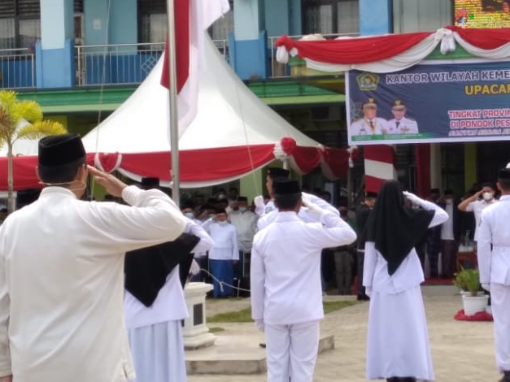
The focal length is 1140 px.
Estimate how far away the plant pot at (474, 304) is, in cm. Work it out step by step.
Edges: (462, 304), (487, 304)
Actual size ≈ 34.0 cm
Apparent size = 487 - 462 = 25 px
Depth = focal length · actual size / apparent size = 1140 · 34.0 / 25 = 1550.4 cm
